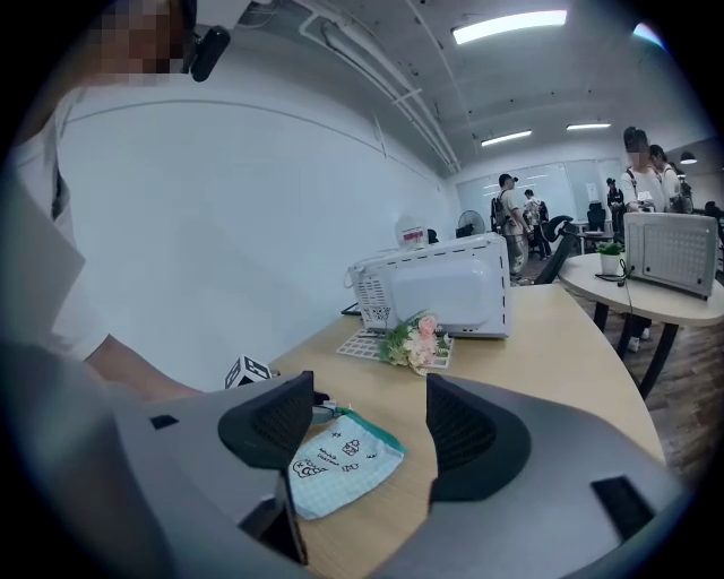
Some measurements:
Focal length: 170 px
How much distance separates the camera from point (224, 217)? Answer: 60.8 centimeters
How much distance separates the camera from point (388, 183)? Answer: 173.1 centimeters
How much distance separates the camera from point (389, 347)? Answer: 40.8 centimeters
How much distance separates the camera from point (364, 144)? Answer: 145.1 centimeters
How much distance separates the camera from point (359, 390)? Answer: 37.0 centimeters
How much distance separates the camera from point (432, 339)? Answer: 37.7 centimeters
Point (339, 328) — depth? Answer: 77.3 centimeters
